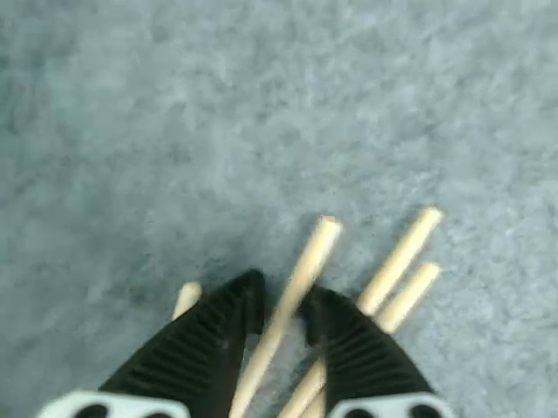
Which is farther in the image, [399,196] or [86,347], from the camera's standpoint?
[86,347]

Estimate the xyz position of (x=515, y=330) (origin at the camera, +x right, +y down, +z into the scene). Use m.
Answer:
(0.068, 0.036, 0.119)

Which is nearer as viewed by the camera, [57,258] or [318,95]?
[318,95]

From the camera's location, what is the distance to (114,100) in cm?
9.1

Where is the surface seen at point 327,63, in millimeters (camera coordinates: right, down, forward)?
(8, -32, 86)

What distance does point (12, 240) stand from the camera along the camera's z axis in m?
0.107

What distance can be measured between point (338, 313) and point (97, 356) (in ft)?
0.257

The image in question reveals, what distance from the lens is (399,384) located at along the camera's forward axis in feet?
0.270

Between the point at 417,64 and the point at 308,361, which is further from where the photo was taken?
the point at 308,361

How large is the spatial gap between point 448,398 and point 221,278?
8.5cm

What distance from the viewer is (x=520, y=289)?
0.112 metres

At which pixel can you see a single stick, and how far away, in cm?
(301, 270), 11.0 cm

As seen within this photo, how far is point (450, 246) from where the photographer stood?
4.22 inches

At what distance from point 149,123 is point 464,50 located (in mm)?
72

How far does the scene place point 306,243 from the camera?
107 millimetres

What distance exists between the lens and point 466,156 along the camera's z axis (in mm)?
95

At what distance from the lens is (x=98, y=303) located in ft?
0.379

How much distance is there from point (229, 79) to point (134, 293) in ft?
0.219
